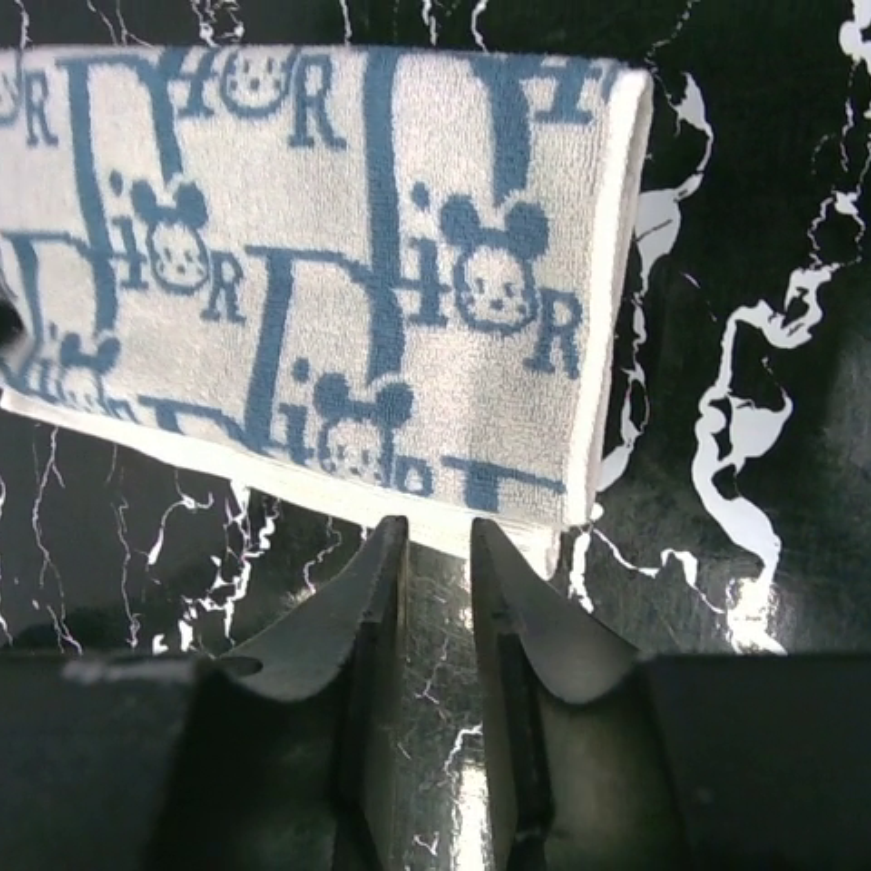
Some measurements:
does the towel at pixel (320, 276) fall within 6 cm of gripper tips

No.

